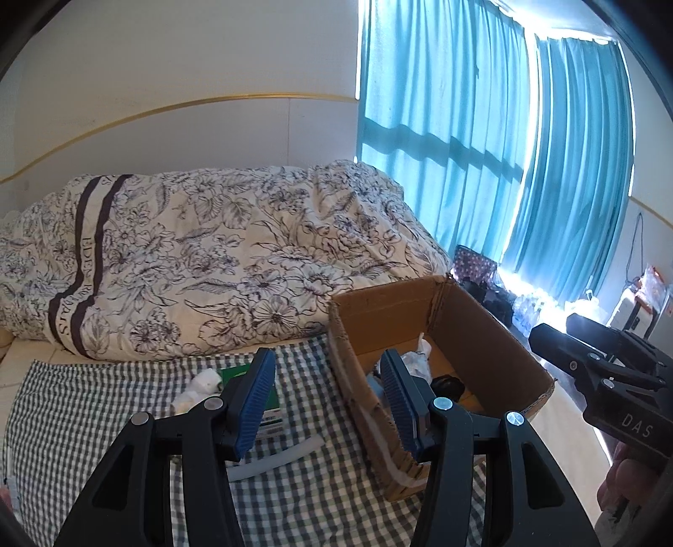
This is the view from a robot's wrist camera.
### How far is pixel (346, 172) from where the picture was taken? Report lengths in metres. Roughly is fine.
0.71m.

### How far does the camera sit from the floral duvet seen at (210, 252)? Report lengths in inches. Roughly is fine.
23in.

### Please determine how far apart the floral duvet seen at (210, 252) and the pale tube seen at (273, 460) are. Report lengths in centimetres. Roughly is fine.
47cm.

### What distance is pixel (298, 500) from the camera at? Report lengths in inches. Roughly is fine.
10in.

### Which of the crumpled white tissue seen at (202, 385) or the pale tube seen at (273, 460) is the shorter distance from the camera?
The pale tube.

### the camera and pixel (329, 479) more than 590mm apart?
No.

